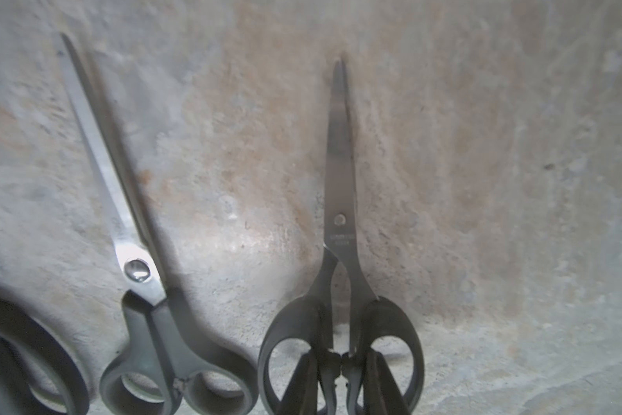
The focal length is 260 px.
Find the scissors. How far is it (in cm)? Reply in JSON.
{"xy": [302, 321], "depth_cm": 8.9}
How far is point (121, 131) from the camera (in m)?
0.078
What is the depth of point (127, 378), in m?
0.120
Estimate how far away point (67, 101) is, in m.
0.074
